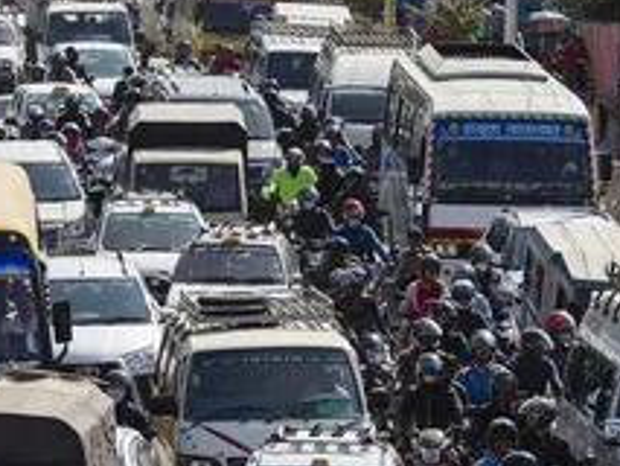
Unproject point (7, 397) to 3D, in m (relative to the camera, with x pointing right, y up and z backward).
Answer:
(-1.94, -1.05, -25.51)

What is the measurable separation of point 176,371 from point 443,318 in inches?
140

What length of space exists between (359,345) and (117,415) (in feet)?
14.5

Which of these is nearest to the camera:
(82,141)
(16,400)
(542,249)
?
(16,400)

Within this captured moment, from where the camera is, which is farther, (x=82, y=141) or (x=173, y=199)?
(x=82, y=141)

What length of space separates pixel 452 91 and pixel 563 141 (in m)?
1.54

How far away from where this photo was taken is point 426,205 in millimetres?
41053

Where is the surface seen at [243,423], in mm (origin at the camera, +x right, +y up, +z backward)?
(-503, -1432, -29908)

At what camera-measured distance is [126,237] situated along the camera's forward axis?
3961cm

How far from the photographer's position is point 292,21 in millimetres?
61448

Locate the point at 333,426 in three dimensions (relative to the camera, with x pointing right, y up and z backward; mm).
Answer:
(166, -1376, -28313)

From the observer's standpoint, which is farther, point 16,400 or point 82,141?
point 82,141

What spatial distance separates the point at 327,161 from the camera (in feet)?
147

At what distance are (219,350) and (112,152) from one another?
59.4ft

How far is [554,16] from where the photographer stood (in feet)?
211

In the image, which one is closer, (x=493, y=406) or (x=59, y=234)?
(x=493, y=406)

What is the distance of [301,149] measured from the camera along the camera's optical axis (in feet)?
152

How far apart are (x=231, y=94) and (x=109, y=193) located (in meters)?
5.79

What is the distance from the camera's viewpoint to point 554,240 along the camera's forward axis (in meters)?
35.8

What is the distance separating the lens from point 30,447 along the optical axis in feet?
81.0

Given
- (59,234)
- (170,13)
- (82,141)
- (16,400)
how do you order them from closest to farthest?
(16,400) → (59,234) → (82,141) → (170,13)

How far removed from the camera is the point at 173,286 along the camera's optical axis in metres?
36.6

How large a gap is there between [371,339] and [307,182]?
9505 millimetres
